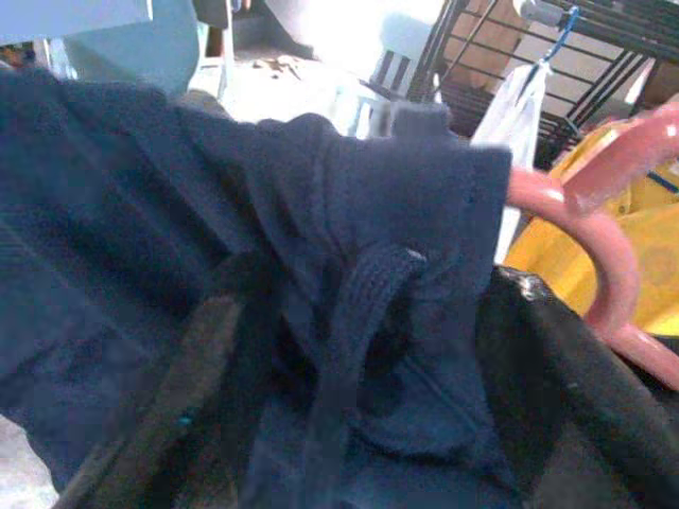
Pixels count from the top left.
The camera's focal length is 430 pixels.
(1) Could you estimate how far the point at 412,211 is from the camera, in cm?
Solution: Maybe 7.8 cm.
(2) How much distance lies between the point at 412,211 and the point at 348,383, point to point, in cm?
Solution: Just about 4.0 cm.
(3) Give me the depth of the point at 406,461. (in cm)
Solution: Close to 11.8 cm.
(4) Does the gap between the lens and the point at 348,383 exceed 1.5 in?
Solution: Yes.
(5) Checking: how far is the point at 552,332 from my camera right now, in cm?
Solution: 6.8 cm.
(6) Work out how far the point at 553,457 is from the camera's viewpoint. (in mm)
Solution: I'd estimate 63 mm.
